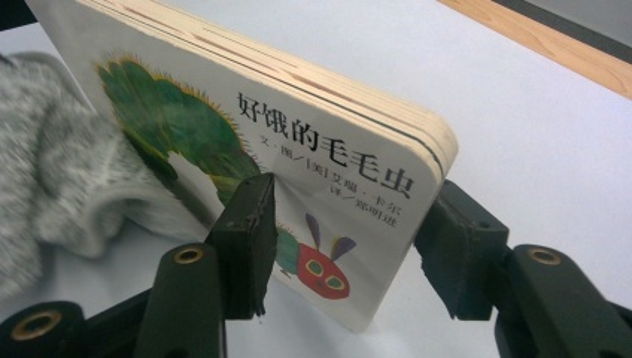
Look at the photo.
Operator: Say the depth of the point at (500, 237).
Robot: Around 68 mm.
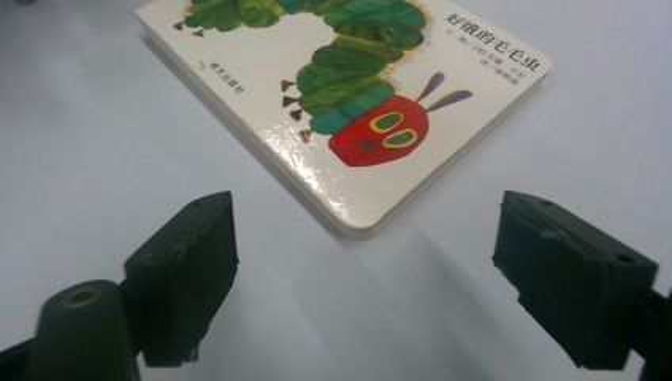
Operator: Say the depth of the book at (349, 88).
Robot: Around 154 mm.
